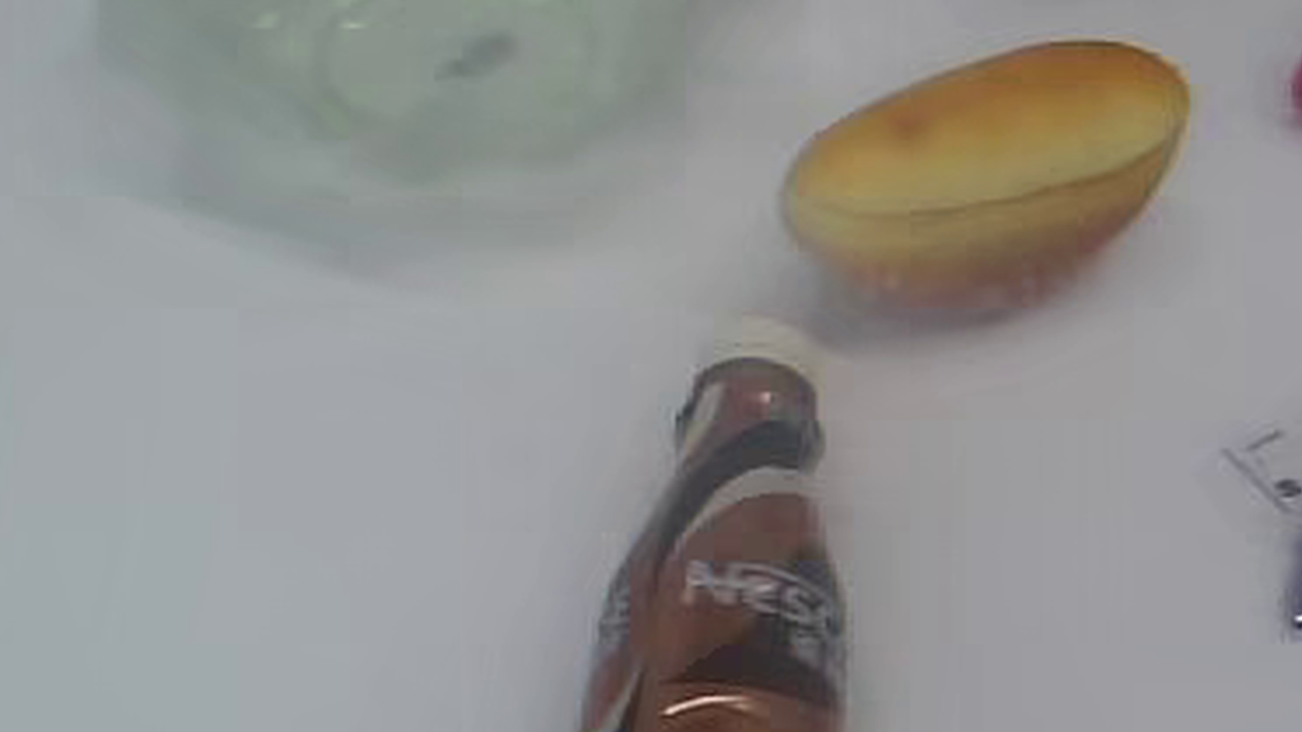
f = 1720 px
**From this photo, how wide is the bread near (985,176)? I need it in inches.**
I'd estimate 2.4in.

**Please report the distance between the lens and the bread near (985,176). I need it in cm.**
About 44.8cm from the camera.

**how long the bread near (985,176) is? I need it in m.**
I'd guess 0.108m.

